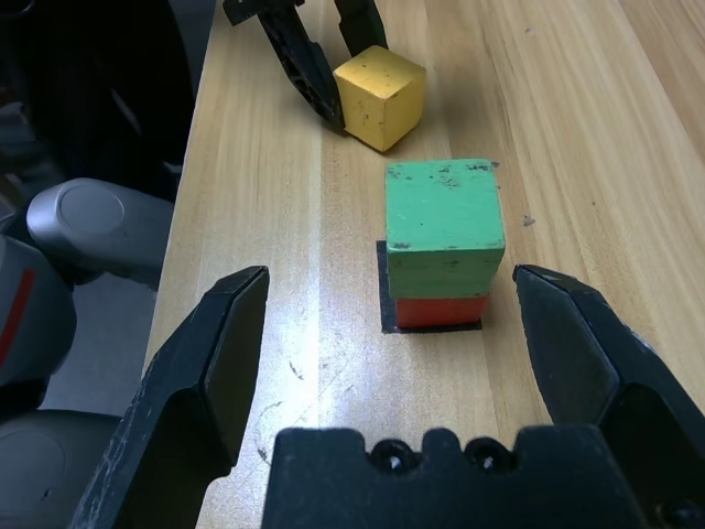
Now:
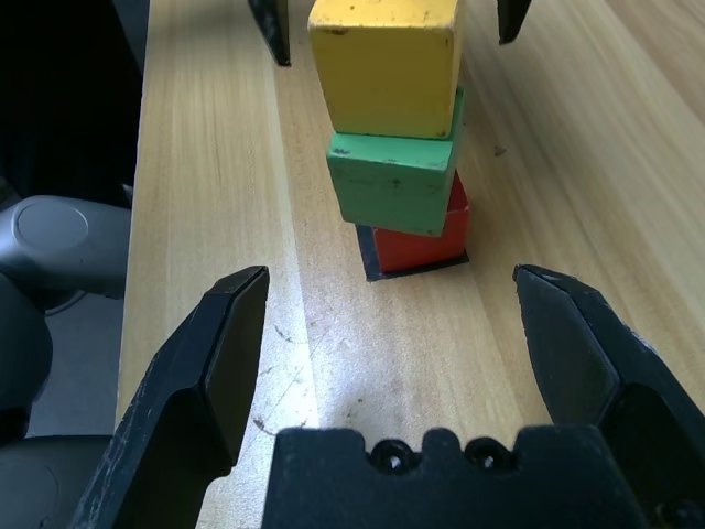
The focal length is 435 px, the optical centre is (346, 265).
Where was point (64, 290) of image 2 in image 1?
[93, 270]
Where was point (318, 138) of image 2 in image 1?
[356, 180]
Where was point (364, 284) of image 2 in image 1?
[378, 335]
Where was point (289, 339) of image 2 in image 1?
[300, 377]
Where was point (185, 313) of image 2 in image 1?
hidden
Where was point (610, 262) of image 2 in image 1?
hidden
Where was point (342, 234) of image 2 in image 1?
[364, 280]
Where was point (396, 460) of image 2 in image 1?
on the gripper
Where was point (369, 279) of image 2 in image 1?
[384, 330]
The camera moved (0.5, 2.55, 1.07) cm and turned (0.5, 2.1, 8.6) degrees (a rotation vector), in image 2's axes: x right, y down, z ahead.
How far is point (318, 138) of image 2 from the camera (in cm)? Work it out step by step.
In image 1: (356, 180)
Lens distortion: small
Without the rotation = (356, 180) rotated by (-0.5, -2.1, -8.6) degrees = (328, 185)
Disparity in y = 185 - 138 = 47 px
Pixels from centre = 185 - 265 = -80 px
Depth = (focal length × move down - pixels from centre × move ahead) / disparity = (435 × 2.55 - (-80) × 1.07) / 47 = (1109.25 - (-85.6)) / 47 = 1194.85 / 47 = 25.4 cm
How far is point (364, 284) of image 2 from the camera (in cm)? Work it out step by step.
In image 1: (378, 335)
Lens distortion: small
Without the rotation = (378, 335) rotated by (-0.5, -2.1, -8.6) degrees = (372, 334)
Disparity in y = 334 - 284 = 50 px
Pixels from centre = 334 - 265 = 69 px
Depth = (focal length × move down - pixels from centre × move ahead) / disparity = (435 × 2.55 - 69 × 1.07) / 50 = (1109.25 - 73.83) / 50 = 1035.42 / 50 = 20.7 cm
